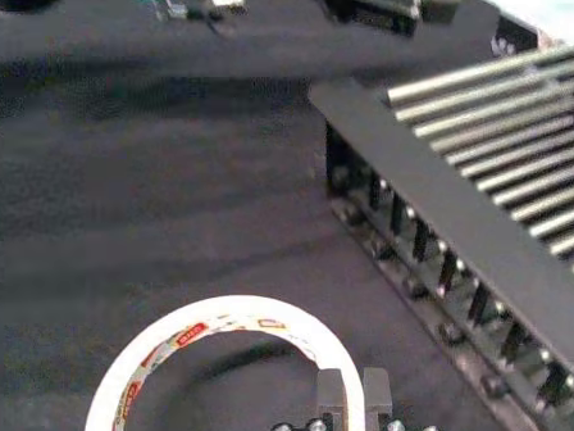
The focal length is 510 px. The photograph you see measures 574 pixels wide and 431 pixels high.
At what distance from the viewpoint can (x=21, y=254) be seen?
31.3cm

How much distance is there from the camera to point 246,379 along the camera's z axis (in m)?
0.238

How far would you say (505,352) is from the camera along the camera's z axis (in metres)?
0.204

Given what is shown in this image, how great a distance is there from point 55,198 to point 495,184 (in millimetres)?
291

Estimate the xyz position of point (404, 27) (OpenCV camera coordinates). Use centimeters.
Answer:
(6.9, -11.1, 29.4)

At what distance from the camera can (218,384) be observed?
23.7 cm

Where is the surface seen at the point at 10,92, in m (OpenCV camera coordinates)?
(-0.244, -0.108, 0.472)

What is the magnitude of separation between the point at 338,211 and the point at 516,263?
157 mm

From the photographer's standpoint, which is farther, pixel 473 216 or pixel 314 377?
pixel 314 377

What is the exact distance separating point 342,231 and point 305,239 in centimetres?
2.3

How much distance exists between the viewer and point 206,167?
367 mm

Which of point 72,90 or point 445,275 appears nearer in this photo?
point 445,275

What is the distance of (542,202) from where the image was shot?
0.974 feet

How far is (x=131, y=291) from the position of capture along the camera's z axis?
284 millimetres

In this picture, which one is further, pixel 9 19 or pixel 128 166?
pixel 9 19

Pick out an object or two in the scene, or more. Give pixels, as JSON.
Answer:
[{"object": "white tape", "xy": [108, 420]}]

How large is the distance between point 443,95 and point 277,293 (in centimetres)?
16.4

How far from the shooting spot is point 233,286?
0.281 metres
